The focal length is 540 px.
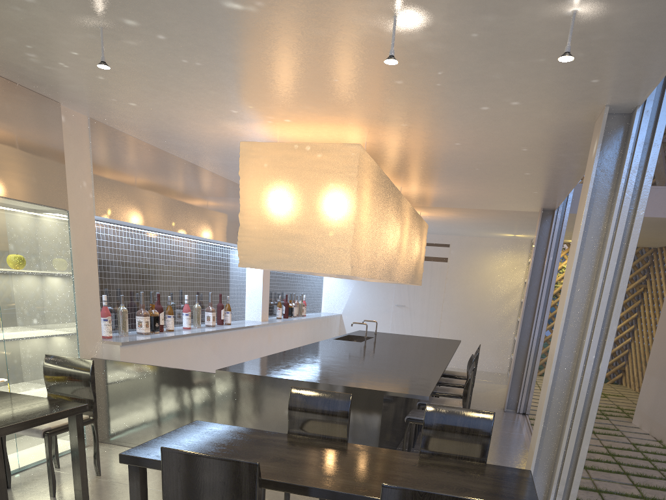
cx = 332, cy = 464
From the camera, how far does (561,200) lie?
2851 millimetres

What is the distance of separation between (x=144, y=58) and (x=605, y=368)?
1531 millimetres

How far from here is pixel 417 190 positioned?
2.90 metres

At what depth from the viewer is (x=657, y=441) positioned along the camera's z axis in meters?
3.09

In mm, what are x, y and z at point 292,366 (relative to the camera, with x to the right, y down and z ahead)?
(-172, -416, 2263)

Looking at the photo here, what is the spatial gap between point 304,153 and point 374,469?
126 cm

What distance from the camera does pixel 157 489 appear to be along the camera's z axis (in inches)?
72.9

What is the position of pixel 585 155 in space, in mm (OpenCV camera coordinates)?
(918, -1128, 1949)

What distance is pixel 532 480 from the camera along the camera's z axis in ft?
4.10

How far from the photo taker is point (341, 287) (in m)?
5.48

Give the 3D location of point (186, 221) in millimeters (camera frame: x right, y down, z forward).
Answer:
(-734, -1222, 2679)

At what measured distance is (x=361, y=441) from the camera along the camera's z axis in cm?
197

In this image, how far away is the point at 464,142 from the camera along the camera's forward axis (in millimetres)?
1904

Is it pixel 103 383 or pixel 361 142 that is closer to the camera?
pixel 361 142

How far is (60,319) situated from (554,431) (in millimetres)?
1805

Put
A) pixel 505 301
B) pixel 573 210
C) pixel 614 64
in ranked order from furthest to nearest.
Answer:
pixel 505 301
pixel 573 210
pixel 614 64

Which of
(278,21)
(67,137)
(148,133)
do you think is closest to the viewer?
(278,21)

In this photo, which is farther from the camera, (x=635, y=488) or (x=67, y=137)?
(x=635, y=488)

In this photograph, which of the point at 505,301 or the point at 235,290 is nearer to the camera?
the point at 235,290

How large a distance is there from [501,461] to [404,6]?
1.79m

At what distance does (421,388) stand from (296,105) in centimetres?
100

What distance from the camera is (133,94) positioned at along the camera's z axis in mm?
1666

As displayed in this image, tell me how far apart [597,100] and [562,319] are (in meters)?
0.56
